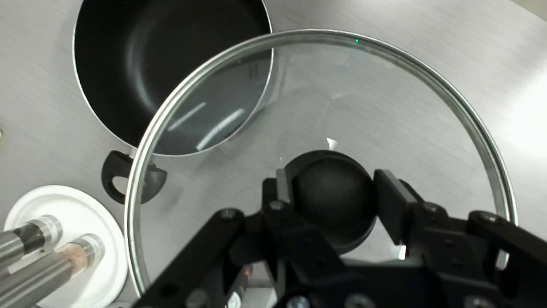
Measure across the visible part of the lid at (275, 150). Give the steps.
True size ≈ 23.3 cm
Opposite edges: (129, 178), (475, 112)
Size in the image = sqrt((475 - 129)^2 + (178 - 112)^2) = 352 px
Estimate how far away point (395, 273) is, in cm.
9.4
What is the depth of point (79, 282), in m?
0.548
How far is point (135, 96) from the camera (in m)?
0.468
